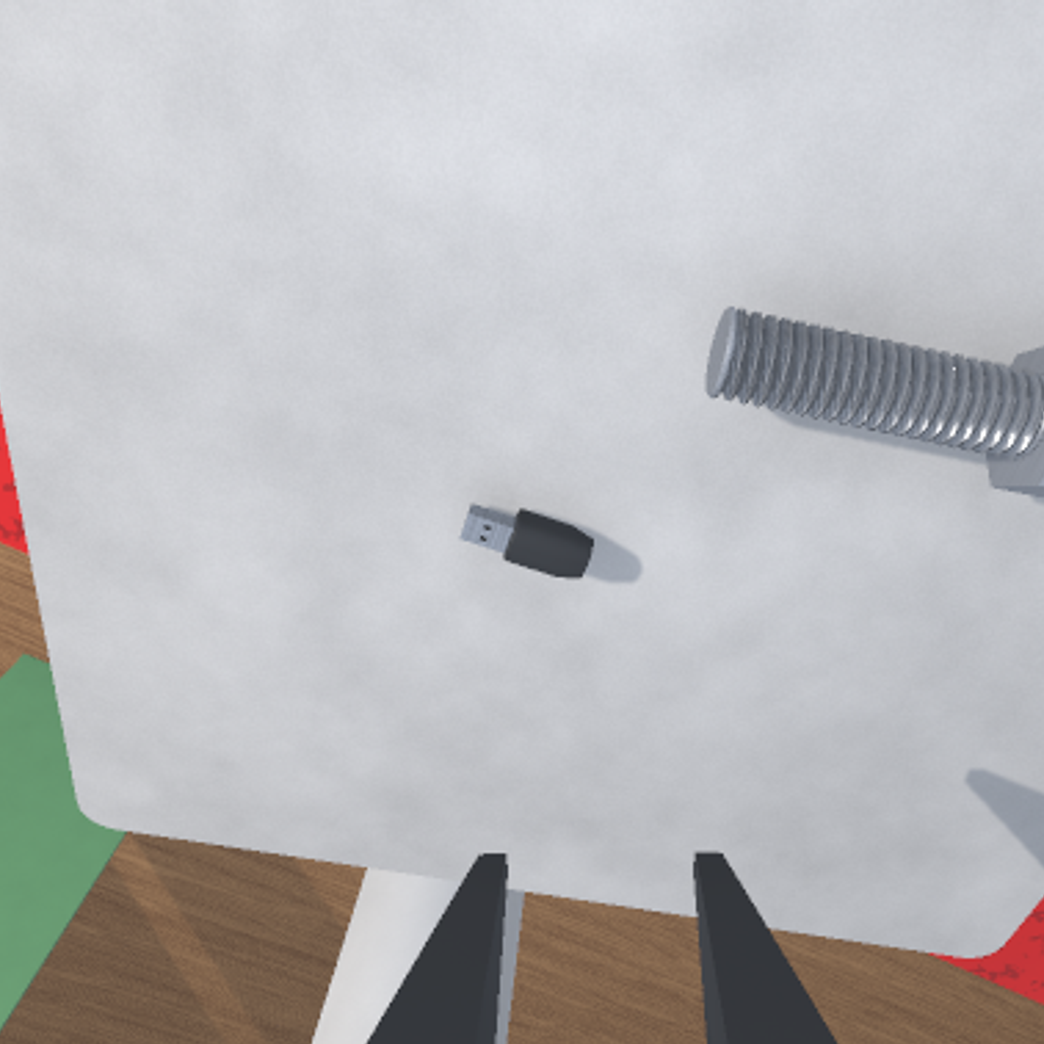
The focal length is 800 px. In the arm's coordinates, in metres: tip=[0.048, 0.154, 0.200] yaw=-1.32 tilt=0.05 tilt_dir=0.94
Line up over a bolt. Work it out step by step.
Bolt: at (940, 396)
Spot straight below the gripper: (611, 530)
Offset right in the image ~ 0.068 m
Offset up in the image ~ 0.049 m
Image right, in the arm's axes = (cos(yaw), sin(yaw)) = (cos(-1.32), sin(-1.32)) = (0.248, -0.969)
Image up, in the arm's axes = (-sin(yaw), cos(yaw)) = (0.969, 0.248)
Move = offset right * image right + offset up * image up = 0.068 * (0.248, -0.969) + 0.049 * (0.969, 0.248) = (0.064, -0.054) m
New position = tip + move = (0.048, 0.154) + (0.064, -0.054) = (0.112, 0.100) m
Length of the move = sqrt(0.064**2 + (-0.054)**2) = 0.084 m
Lined up already (within 0.02 m)? 0.084 >= 0.02, so no
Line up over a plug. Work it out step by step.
Plug: at (531, 539)
Spot straight below the gripper: (611, 530)
Offset right in the image ~ -0.019 m
Offset up in the image ~ 0.005 m
Image right, in the arm's axes = (cos(yaw), sin(yaw)) = (cos(-1.32), sin(-1.32)) = (0.248, -0.969)
Image up, in the arm's axes = (-sin(yaw), cos(yaw)) = (0.969, 0.248)
Move = offset right * image right + offset up * image up = -0.019 * (0.248, -0.969) + 0.005 * (0.969, 0.248) = (0.000, 0.020) m
New position = tip + move = (0.048, 0.154) + (0.000, 0.020) = (0.048, 0.174) m
Length of the move = sqrt(0.000**2 + 0.020**2) = 0.02000 m
Lined up already (within 0.02 m)? 0.02000 >= 0.02, so no
